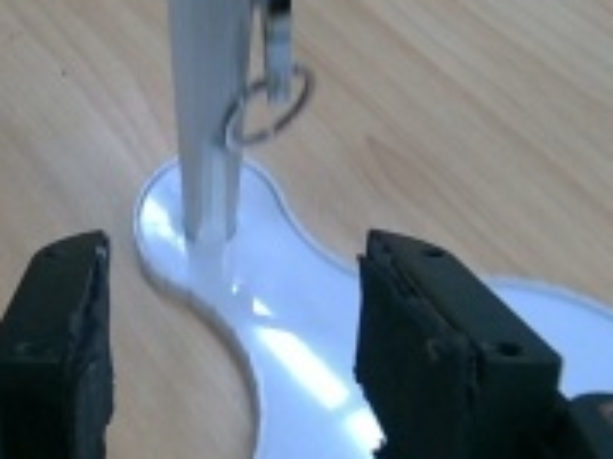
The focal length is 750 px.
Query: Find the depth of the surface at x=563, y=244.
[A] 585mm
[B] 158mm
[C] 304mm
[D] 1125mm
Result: C
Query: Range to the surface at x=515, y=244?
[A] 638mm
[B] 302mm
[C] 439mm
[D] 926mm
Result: B
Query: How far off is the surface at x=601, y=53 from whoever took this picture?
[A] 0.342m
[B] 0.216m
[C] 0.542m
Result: A
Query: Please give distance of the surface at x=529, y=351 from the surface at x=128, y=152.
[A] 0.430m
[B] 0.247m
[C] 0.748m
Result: B
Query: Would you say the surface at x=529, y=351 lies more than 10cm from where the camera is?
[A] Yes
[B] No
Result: B
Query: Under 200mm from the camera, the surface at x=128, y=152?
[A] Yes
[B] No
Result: B
